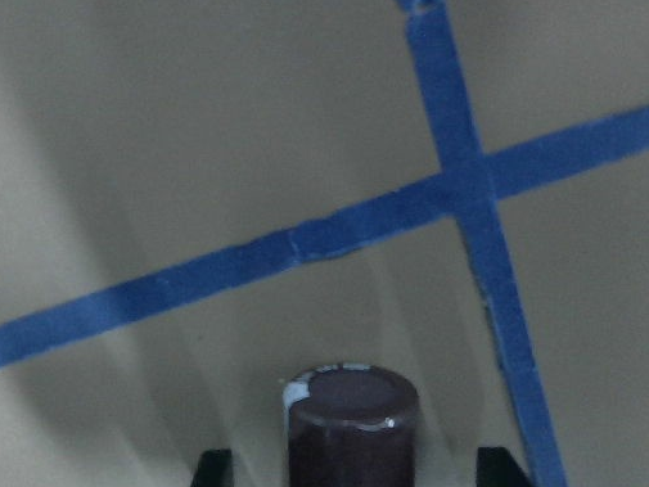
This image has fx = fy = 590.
The point at (199, 440) has a depth from the camera of 146 mm.
The capacitor near (350, 447) has a depth from the camera of 118 mm.
The point at (163, 360) has a depth from the camera of 142 mm.
The point at (603, 21) has a depth from the camera of 132 mm.
The point at (274, 112) has a depth from the camera of 131 mm.
